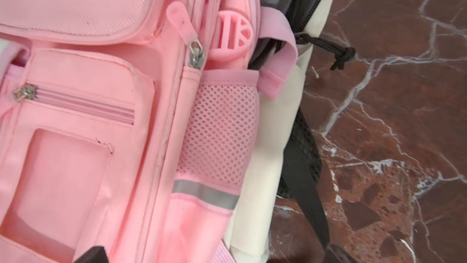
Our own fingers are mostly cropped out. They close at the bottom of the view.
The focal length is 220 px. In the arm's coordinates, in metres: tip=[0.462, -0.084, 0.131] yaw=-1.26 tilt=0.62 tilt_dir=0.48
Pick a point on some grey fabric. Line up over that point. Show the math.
Grey fabric: pixel (207, 194)
Going straight down, the gripper lands at: (223, 224)
Error right in the picture ~ -0.011 m
Error up in the picture ~ 0.019 m
Picture right, in the arm's axes = (cos(yaw), sin(yaw)) = (cos(-1.26), sin(-1.26)) = (0.306, -0.952)
Picture up, in the arm's axes = (-sin(yaw), cos(yaw)) = (0.952, 0.306)
Move = error right * picture right + error up * picture up = -0.011 * (0.306, -0.952) + 0.019 * (0.952, 0.306) = (0.015, 0.016) m
New position = tip + move = (0.462, -0.084) + (0.015, 0.016) = (0.477, -0.068) m
Distance to move = sqrt(0.015**2 + 0.016**2) = 0.022 m
Lined up before moving (within 0.02 m)? 0.022 >= 0.02, so no
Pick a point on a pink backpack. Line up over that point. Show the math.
Pink backpack: pixel (81, 94)
Going straight down, the gripper lands at: (223, 224)
Error right in the picture ~ -0.097 m
Error up in the picture ~ 0.083 m
Picture right, in the arm's axes = (cos(yaw), sin(yaw)) = (cos(-1.26), sin(-1.26)) = (0.306, -0.952)
Picture up, in the arm's axes = (-sin(yaw), cos(yaw)) = (0.952, 0.306)
Move = error right * picture right + error up * picture up = -0.097 * (0.306, -0.952) + 0.083 * (0.952, 0.306) = (0.049, 0.118) m
New position = tip + move = (0.462, -0.084) + (0.049, 0.118) = (0.511, 0.034) m
Distance to move = sqrt(0.049**2 + 0.118**2) = 0.128 m
Lined up before moving (within 0.02 m)? 0.128 >= 0.02, so no
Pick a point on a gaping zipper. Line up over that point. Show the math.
Gaping zipper: pixel (30, 93)
Going straight down, the gripper lands at: (223, 224)
Error right in the picture ~ -0.139 m
Error up in the picture ~ 0.087 m
Picture right, in the arm's axes = (cos(yaw), sin(yaw)) = (cos(-1.26), sin(-1.26)) = (0.306, -0.952)
Picture up, in the arm's axes = (-sin(yaw), cos(yaw)) = (0.952, 0.306)
Move = error right * picture right + error up * picture up = -0.139 * (0.306, -0.952) + 0.087 * (0.952, 0.306) = (0.040, 0.159) m
New position = tip + move = (0.462, -0.084) + (0.040, 0.159) = (0.502, 0.075) m
Distance to move = sqrt(0.040**2 + 0.159**2) = 0.164 m
Lined up before moving (within 0.02 m)? 0.164 >= 0.02, so no
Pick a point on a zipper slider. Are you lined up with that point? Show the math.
Zipper slider: pixel (0, 106)
Going straight down, the gripper lands at: (223, 224)
Error right in the picture ~ -0.163 m
Error up in the picture ~ 0.078 m
Picture right, in the arm's axes = (cos(yaw), sin(yaw)) = (cos(-1.26), sin(-1.26)) = (0.306, -0.952)
Picture up, in the arm's axes = (-sin(yaw), cos(yaw)) = (0.952, 0.306)
Move = error right * picture right + error up * picture up = -0.163 * (0.306, -0.952) + 0.078 * (0.952, 0.306) = (0.024, 0.179) m
New position = tip + move = (0.462, -0.084) + (0.024, 0.179) = (0.486, 0.095) m
Distance to move = sqrt(0.024**2 + 0.179**2) = 0.181 m
Lined up (within 0.02 m)? 0.181 >= 0.02, so no
